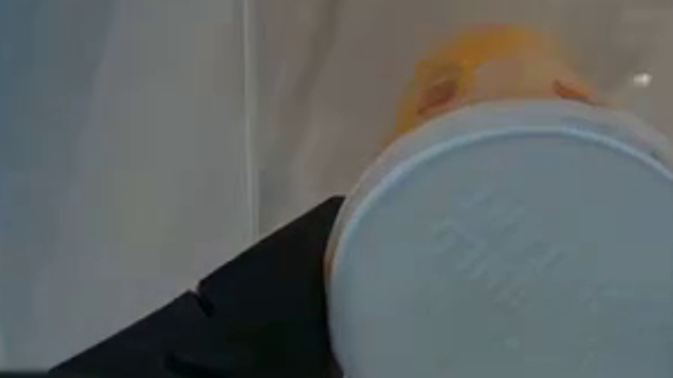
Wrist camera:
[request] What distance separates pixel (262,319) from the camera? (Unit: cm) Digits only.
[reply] 7.2
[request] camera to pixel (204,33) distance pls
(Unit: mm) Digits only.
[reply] 168
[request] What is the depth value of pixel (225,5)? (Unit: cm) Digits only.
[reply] 16.5
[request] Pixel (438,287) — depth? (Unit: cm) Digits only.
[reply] 8.1
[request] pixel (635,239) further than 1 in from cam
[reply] Yes.
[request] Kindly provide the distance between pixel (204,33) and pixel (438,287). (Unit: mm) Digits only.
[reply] 106
